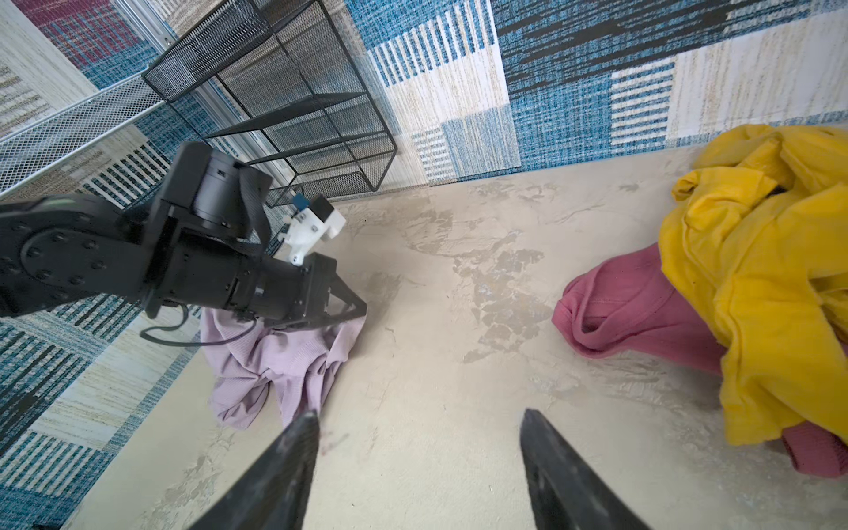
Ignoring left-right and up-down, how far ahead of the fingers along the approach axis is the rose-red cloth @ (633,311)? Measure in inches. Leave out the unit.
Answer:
6.5
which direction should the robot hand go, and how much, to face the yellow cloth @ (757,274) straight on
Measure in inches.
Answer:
right: 7.9, then up: 0.1
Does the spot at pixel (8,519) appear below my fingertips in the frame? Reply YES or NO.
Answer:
YES
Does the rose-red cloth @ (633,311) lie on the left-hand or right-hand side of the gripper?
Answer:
right
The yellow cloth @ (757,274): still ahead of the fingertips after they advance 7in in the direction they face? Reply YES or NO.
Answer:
NO
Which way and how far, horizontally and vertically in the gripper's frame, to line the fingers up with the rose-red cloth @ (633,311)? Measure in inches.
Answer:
right: 8.0, then down: 3.1
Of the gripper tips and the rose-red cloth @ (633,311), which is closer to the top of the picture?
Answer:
the rose-red cloth @ (633,311)
